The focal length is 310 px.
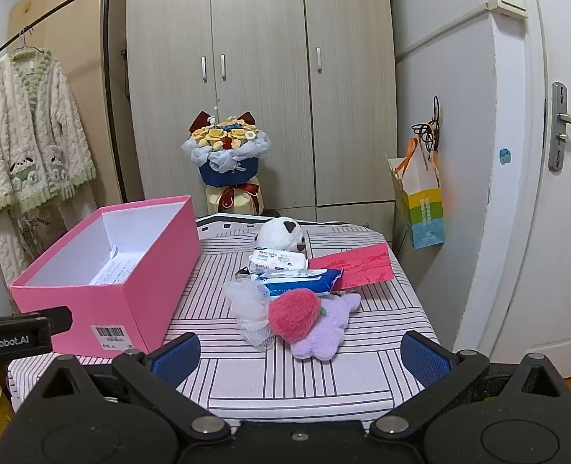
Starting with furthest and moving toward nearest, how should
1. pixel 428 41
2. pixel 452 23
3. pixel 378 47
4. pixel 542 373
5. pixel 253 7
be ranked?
pixel 378 47 → pixel 253 7 → pixel 428 41 → pixel 452 23 → pixel 542 373

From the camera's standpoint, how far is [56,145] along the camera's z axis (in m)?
1.004

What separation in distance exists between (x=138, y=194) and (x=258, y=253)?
1173mm

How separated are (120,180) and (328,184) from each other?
2.609ft

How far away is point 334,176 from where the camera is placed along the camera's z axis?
4.070 feet

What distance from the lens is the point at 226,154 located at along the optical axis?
2.965 ft

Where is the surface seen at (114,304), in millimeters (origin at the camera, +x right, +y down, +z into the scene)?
(-181, 72, 287)

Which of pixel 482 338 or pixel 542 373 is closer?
pixel 542 373

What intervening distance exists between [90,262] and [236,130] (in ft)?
2.025

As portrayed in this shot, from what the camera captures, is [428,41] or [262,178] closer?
[428,41]

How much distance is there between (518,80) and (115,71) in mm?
1518

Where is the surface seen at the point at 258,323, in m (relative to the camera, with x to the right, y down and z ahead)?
(-0.031, 0.101, 0.337)

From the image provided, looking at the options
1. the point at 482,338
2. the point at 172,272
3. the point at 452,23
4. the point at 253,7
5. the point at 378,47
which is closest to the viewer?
the point at 172,272

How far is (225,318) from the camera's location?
402mm

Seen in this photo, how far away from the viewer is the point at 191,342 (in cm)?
11.7

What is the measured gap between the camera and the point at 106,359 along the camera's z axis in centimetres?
32.3

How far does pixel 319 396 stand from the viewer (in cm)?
27.3

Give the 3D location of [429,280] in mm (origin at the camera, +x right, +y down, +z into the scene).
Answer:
(499, 160, 995)

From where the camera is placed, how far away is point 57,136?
1.006m

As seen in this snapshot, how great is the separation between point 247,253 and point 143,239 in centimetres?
21.1

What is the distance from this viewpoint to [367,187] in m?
1.265

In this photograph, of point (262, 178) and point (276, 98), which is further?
point (262, 178)

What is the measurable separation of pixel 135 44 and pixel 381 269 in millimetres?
1228
